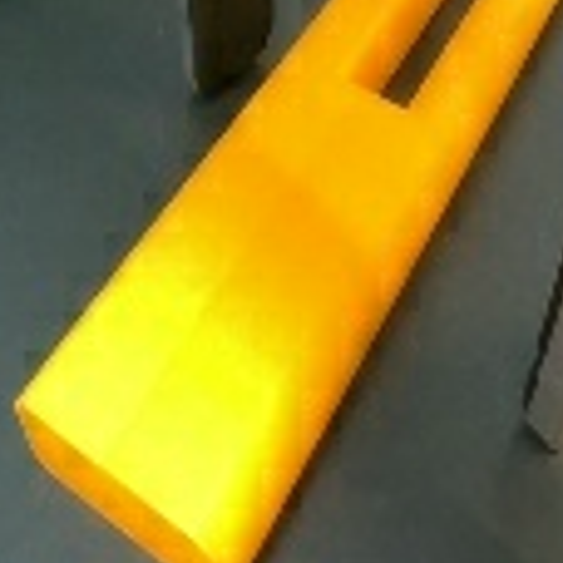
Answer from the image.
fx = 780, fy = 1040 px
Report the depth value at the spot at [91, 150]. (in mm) Looks like 167 millimeters.
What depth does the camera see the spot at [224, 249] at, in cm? Around 13.0 centimeters.
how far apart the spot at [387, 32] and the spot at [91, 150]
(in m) I get 0.065 meters.
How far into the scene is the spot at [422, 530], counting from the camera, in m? 0.119 meters or so.
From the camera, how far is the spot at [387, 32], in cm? 16.4 centimeters.
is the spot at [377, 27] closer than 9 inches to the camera Yes
